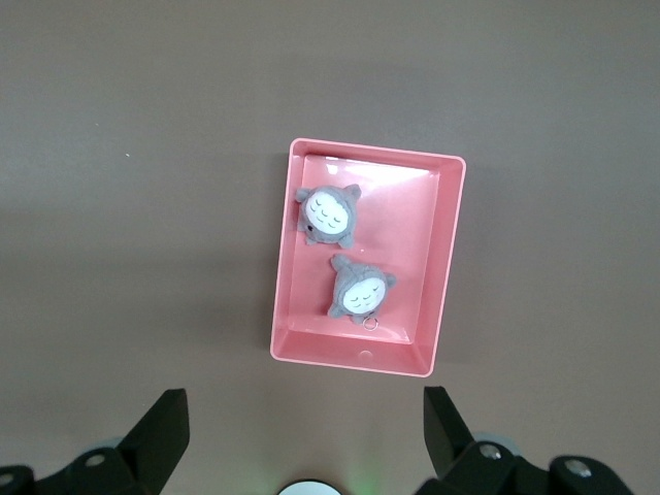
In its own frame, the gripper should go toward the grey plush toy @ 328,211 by one centimetre right and six centimetres up.
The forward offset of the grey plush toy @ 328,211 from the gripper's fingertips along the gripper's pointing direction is forty-three centimetres.
